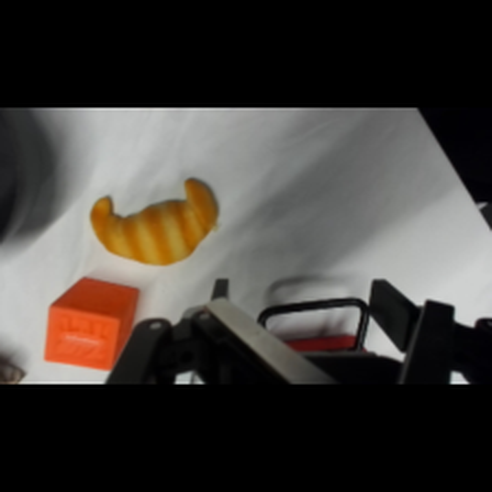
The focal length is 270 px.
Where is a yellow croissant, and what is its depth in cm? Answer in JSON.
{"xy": [157, 227], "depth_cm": 22.1}
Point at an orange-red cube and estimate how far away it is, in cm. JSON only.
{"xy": [93, 321], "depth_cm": 21.6}
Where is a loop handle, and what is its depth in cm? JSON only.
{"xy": [319, 317], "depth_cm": 28.9}
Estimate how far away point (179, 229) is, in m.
0.22
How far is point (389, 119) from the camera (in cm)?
23.0
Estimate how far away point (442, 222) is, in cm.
26.6
